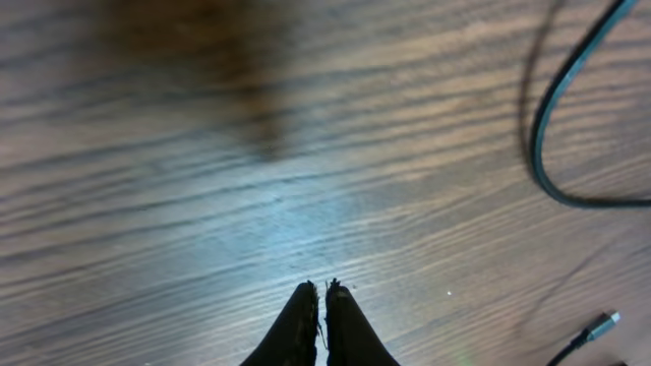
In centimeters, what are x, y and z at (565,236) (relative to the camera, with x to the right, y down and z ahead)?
(13.6, 3.0, 18.6)

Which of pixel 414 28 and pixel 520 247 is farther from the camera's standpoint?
pixel 520 247

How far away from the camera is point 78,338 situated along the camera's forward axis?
5.30 inches

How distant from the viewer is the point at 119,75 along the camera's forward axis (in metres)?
0.09

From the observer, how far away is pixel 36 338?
0.424 ft

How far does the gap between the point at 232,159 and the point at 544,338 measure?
0.915 feet

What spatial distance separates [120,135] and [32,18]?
3.3 centimetres

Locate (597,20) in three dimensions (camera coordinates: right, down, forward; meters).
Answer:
(0.097, -0.058, 0.117)

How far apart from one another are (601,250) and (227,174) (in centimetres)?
23.0

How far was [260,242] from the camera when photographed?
0.13 m

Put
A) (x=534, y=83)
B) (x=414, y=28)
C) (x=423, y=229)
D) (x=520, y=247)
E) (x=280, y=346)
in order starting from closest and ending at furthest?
(x=280, y=346), (x=414, y=28), (x=534, y=83), (x=423, y=229), (x=520, y=247)

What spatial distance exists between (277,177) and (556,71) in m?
0.11

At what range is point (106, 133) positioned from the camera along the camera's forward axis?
0.315ft

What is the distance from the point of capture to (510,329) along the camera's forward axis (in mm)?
232

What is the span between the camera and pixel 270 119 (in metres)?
0.11

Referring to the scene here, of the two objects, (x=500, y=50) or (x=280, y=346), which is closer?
(x=280, y=346)

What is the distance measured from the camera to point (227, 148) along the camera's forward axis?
0.354ft
